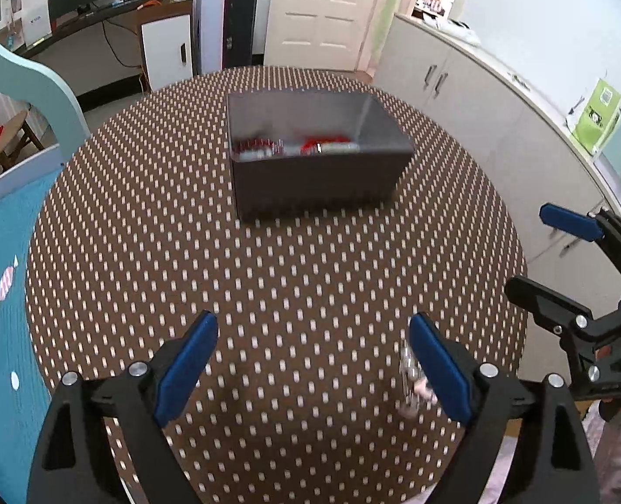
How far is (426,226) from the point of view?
0.798ft

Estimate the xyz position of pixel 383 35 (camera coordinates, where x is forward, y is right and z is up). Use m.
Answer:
(1.691, 0.633, 1.869)

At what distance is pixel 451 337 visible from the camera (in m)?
0.19

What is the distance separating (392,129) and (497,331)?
0.21 metres

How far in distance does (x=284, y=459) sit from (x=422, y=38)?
129.4 cm

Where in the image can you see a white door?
[323,8]

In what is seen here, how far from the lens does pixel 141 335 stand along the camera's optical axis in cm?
15.4

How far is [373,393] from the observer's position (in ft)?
0.53

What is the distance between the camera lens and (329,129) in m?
0.26

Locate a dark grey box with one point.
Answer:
(315, 178)

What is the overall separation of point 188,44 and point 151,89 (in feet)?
1.10

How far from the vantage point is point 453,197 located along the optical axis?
0.891 ft

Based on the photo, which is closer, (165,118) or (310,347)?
(310,347)

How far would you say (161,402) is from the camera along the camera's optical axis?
0.06 metres

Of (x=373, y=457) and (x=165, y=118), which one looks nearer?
(x=373, y=457)

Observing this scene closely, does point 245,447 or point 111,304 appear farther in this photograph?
point 111,304

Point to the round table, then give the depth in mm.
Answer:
(140, 222), 197 mm

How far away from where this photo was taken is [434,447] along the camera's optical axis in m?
0.14

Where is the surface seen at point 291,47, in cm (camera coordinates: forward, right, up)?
(163.0, -15.3, 158.4)

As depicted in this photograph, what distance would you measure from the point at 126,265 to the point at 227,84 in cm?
29.7
